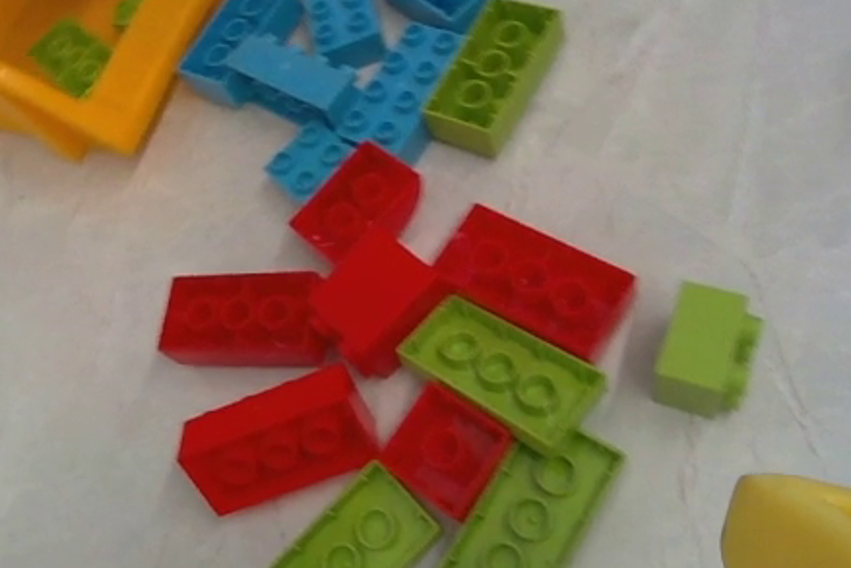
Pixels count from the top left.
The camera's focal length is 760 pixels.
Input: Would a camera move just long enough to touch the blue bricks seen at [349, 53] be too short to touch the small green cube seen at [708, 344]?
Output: No
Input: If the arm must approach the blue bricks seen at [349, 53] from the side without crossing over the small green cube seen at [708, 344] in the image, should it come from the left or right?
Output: Left
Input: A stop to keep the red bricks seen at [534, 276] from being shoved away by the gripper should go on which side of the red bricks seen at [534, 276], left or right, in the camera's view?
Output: Right
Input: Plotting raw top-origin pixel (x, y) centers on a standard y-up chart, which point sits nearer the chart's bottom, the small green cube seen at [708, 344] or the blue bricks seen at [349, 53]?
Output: The blue bricks
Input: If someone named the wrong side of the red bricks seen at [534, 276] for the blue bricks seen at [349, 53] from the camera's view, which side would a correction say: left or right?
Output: Left
